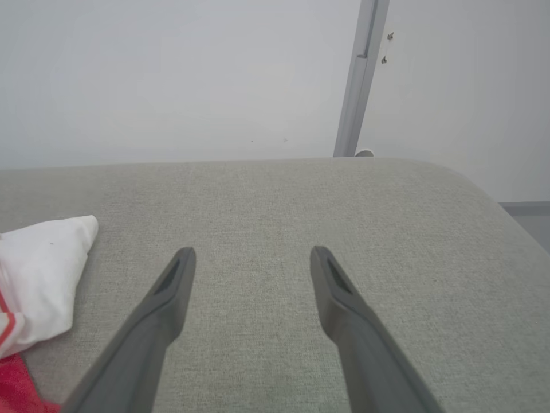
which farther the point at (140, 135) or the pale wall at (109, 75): The point at (140, 135)
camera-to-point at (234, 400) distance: 7 inches
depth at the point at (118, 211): 11 inches
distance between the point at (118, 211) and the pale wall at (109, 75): 12 inches
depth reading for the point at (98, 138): 20 inches
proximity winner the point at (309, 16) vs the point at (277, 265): The point at (277, 265)
